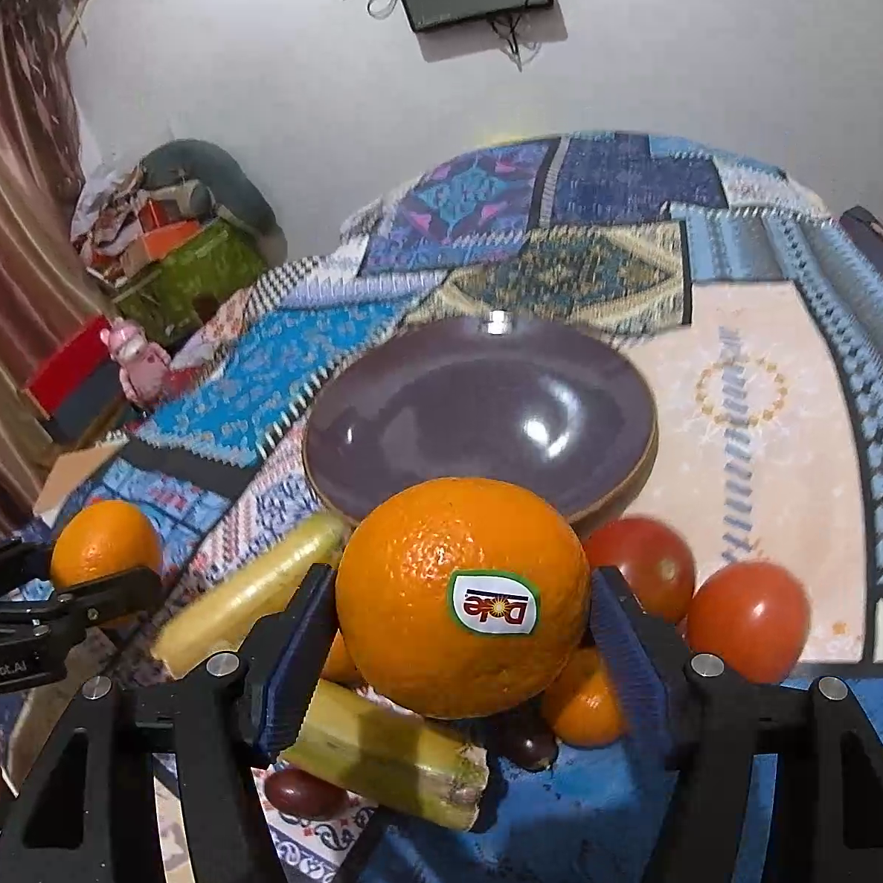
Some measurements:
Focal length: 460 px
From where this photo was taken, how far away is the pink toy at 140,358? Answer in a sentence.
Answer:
It's about 80.5 cm away.
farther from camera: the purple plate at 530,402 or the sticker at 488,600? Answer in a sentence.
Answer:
The purple plate is deeper.
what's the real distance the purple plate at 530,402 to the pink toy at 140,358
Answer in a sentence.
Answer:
It's about 93.1 cm.
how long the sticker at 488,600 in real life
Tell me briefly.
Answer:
Best guess, 2.0 cm.
